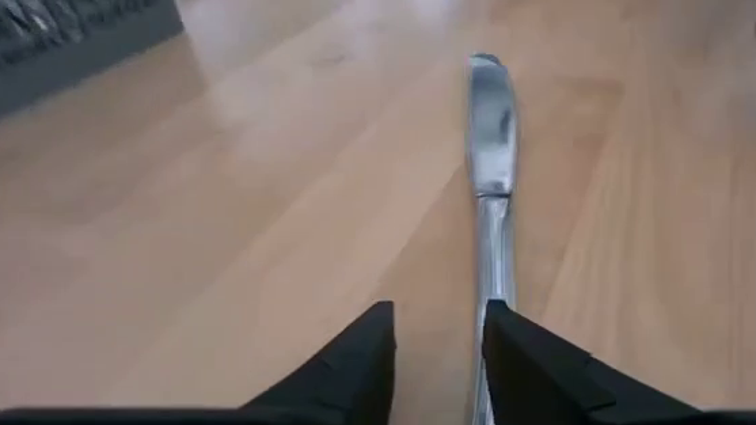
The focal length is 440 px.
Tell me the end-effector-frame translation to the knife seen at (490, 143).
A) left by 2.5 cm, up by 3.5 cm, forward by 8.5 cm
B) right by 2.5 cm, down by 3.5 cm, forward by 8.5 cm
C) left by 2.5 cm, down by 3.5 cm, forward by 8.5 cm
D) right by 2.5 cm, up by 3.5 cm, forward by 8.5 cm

D) right by 2.5 cm, up by 3.5 cm, forward by 8.5 cm

